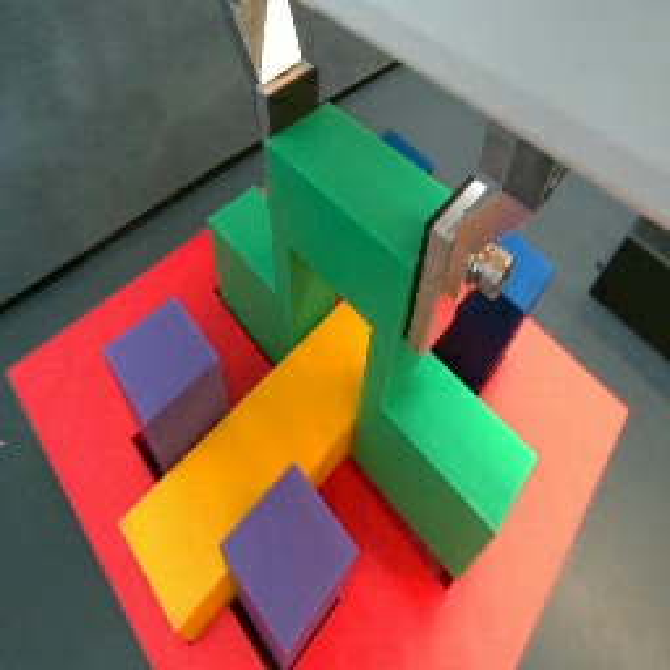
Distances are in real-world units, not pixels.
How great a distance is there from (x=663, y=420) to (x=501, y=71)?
0.317 m

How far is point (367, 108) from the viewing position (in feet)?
1.406

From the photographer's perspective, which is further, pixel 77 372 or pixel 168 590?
pixel 77 372

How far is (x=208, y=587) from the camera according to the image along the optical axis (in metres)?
0.137

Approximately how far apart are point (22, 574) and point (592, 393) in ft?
1.019

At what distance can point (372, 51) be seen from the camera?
1.440 feet

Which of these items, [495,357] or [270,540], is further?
[495,357]

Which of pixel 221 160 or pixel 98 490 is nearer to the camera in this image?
pixel 98 490

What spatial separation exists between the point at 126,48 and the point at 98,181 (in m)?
0.078

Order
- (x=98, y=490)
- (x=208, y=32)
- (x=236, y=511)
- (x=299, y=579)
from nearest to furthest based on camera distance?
(x=299, y=579) → (x=236, y=511) → (x=98, y=490) → (x=208, y=32)

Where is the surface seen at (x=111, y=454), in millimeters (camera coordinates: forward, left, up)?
(184, 98, -39)

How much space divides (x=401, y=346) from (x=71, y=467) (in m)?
0.150

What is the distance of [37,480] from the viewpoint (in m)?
0.229

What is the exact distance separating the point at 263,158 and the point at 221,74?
6.1cm

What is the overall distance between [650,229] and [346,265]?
0.347m

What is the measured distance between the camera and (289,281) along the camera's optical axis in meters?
0.170

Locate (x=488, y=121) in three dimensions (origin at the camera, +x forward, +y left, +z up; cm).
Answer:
(43.8, -17.3, 17.5)

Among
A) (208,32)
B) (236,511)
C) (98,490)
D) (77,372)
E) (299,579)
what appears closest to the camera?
(299,579)

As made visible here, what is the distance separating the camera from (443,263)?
0.107 meters

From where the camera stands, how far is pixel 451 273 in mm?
108

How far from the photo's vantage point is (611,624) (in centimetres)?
22.3

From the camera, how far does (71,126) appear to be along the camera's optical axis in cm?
28.5

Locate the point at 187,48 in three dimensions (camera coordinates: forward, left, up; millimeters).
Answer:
(326, 112, 175)
